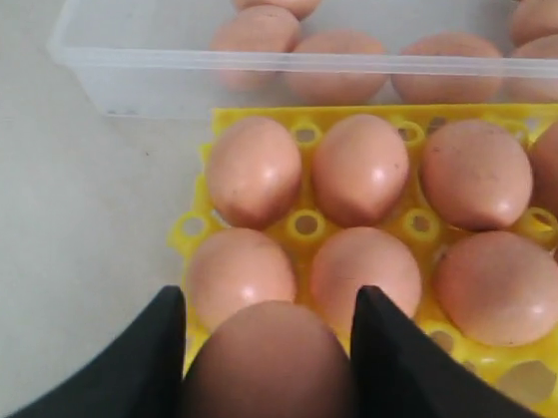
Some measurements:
<question>Find the depth of pixel (307, 172). Report lengths in inches.</question>
<answer>roughly 8.7 inches</answer>
<question>How far away does pixel (550, 138) sit from the point where this was shot, in inches?</question>
<answer>roughly 8.3 inches</answer>
<question>Relative to the camera, is pixel (60, 265) farther off than pixel (101, 31)? Return a boolean.</question>
<answer>false</answer>
<question>Could you estimate how far pixel (317, 98) is from the camera, in inches?</question>
<answer>roughly 10.5 inches</answer>
